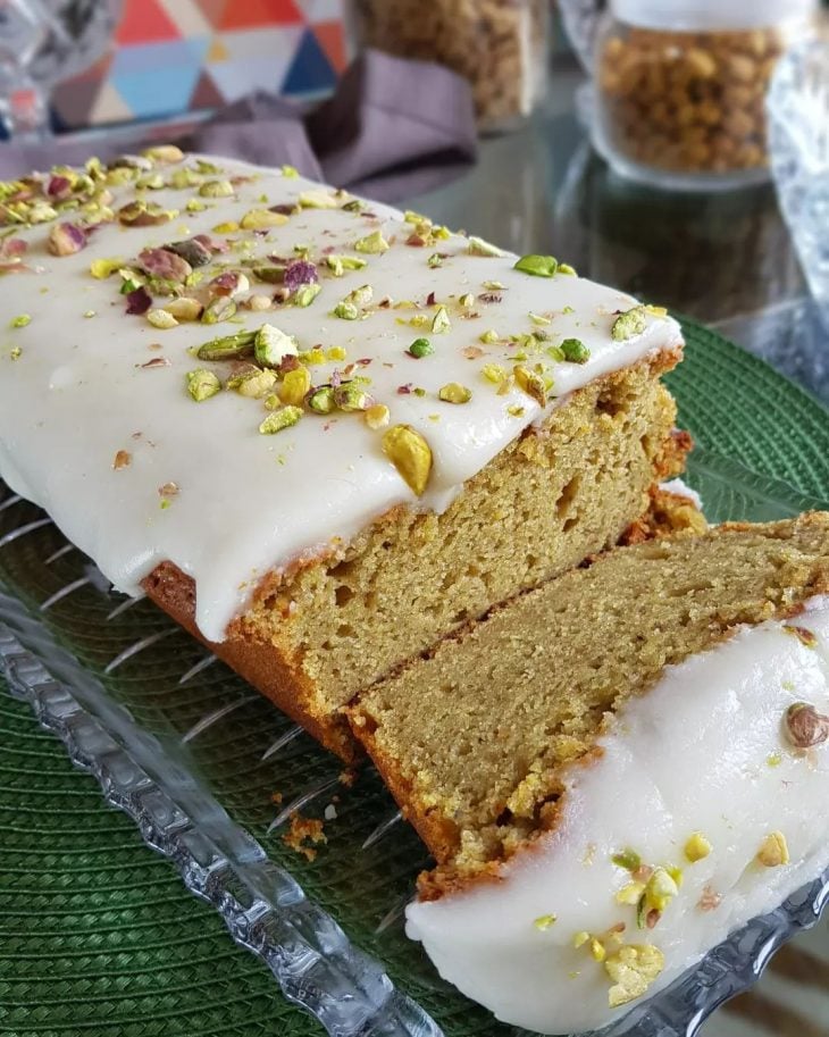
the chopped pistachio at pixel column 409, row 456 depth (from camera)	32 cm
